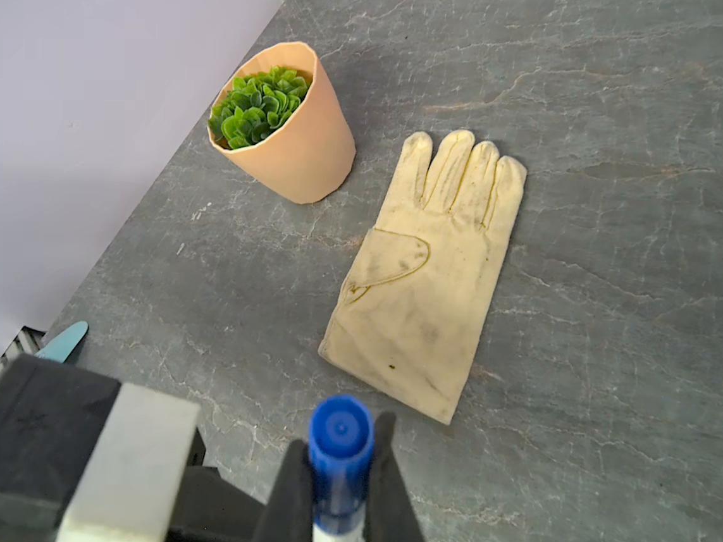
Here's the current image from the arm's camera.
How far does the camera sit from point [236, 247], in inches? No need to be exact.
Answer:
20 inches
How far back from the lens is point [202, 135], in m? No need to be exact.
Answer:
0.66 metres
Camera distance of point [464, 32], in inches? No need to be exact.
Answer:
19 inches
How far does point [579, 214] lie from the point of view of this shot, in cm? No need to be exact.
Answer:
36 centimetres
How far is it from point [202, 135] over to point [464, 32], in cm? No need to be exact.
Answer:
42 centimetres
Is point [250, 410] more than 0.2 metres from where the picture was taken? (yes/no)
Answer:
yes
